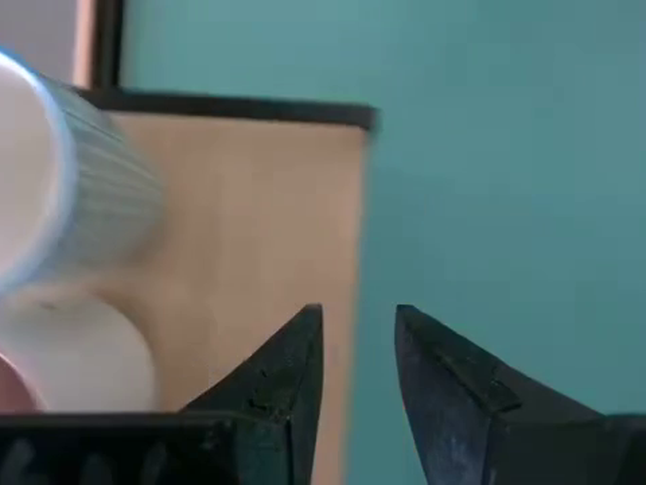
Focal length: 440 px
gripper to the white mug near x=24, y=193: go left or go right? Left, I think.
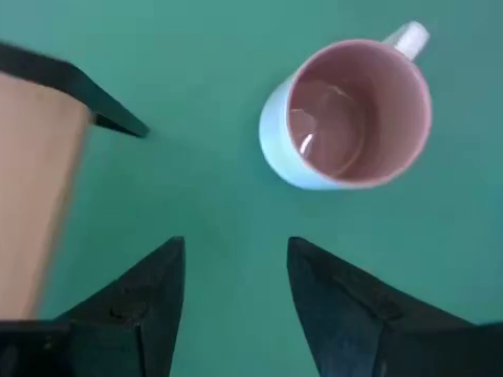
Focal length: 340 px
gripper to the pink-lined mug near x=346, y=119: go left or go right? Right, I think.
